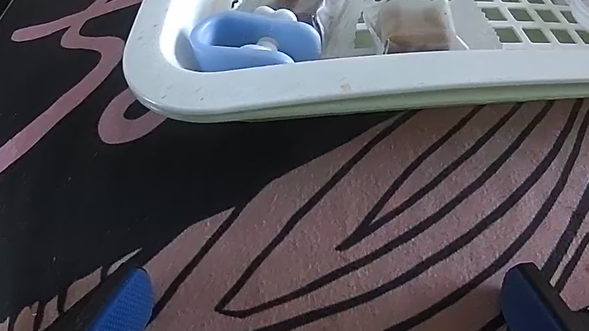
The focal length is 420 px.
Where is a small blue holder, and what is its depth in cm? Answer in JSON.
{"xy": [225, 38], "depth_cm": 13.5}
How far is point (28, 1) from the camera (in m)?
0.208
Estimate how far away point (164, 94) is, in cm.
10.8
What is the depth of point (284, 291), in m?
0.111
